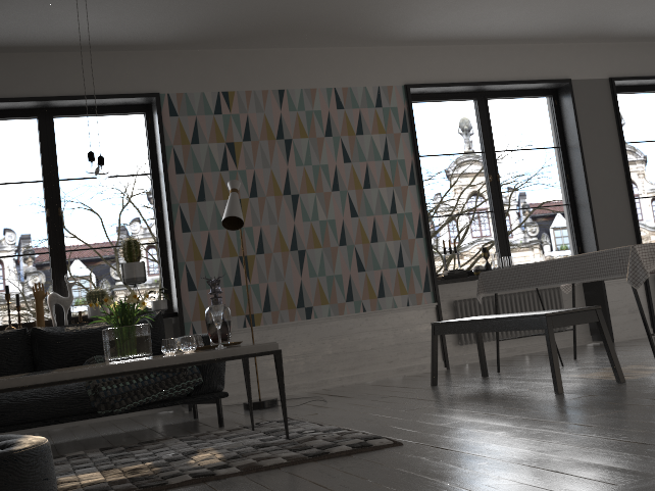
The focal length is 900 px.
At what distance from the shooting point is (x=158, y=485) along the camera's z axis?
3.70m

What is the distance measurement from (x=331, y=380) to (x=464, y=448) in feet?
13.4

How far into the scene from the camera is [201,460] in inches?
165

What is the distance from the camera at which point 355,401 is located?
20.5 ft

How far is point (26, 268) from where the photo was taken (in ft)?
120

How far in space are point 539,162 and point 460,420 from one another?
41954 mm

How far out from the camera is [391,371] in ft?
26.0

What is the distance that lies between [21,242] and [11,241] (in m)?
0.39

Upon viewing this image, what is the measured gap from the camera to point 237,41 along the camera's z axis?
761cm

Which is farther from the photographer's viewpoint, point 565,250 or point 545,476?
point 565,250

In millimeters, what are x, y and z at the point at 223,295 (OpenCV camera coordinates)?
(-859, 412, 7542)

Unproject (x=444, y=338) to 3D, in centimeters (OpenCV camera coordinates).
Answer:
(105, 83, 811)

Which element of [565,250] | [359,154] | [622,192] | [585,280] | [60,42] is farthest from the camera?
[565,250]

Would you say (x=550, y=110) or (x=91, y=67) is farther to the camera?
(x=550, y=110)

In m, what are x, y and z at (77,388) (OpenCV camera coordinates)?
(-1.51, 0.86, 5.52)

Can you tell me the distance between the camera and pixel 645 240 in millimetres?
46577

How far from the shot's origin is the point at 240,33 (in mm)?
7405

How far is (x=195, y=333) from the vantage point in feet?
24.4

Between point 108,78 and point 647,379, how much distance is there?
4.77 m

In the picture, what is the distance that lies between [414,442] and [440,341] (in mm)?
4125

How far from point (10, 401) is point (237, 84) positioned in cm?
352

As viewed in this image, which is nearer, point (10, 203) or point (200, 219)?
point (200, 219)

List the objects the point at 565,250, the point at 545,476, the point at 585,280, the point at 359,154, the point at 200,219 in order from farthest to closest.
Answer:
the point at 565,250
the point at 359,154
the point at 200,219
the point at 585,280
the point at 545,476
